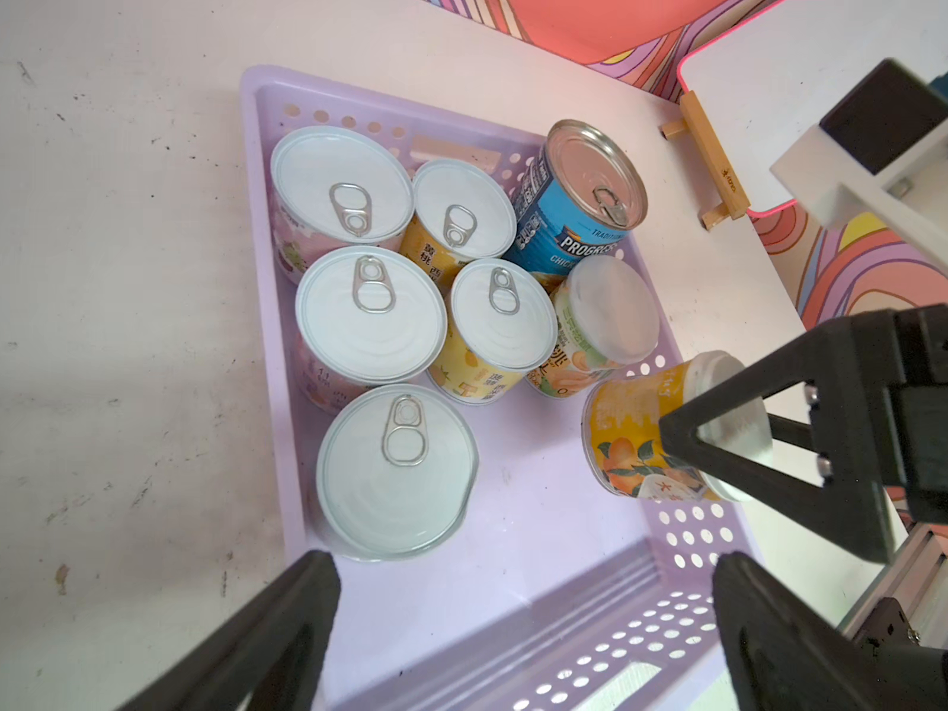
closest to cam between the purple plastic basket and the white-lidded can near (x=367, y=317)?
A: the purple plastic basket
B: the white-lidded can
B
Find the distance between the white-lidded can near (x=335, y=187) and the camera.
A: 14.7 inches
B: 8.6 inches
B
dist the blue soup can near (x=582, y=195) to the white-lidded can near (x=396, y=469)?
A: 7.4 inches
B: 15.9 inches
A
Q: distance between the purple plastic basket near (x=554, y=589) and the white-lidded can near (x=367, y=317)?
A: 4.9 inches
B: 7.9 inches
B
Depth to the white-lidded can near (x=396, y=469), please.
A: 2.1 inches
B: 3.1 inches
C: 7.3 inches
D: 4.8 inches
C
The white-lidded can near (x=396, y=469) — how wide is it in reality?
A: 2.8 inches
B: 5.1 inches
A
